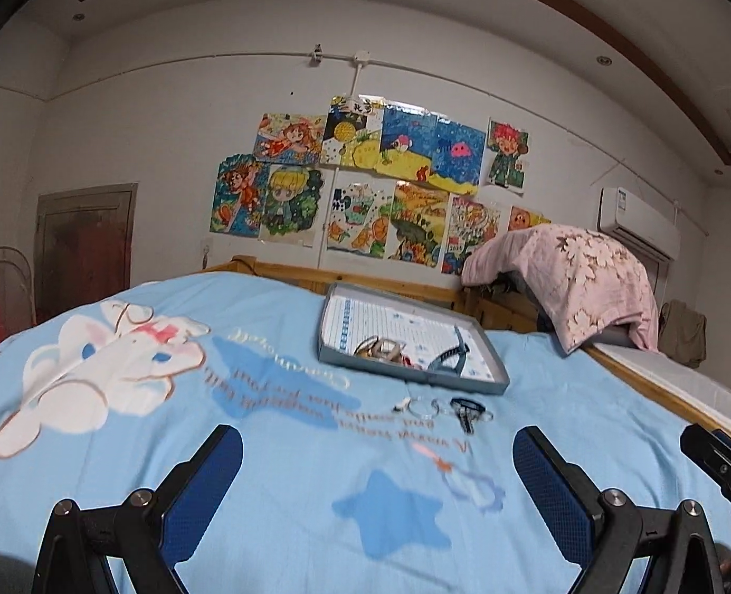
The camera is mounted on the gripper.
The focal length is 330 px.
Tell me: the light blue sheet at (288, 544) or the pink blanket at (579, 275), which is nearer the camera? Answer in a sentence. Of the light blue sheet at (288, 544) and the pink blanket at (579, 275), the shallower in depth is the light blue sheet.
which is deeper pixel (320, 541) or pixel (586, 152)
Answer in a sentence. As for pixel (320, 541) and pixel (586, 152), the farther away is pixel (586, 152).
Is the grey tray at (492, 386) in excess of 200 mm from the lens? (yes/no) yes
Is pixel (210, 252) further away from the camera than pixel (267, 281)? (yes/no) yes
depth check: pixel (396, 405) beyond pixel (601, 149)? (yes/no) no
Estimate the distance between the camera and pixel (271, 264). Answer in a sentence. As far as I can tell, pixel (271, 264) is 1416 mm from the camera.
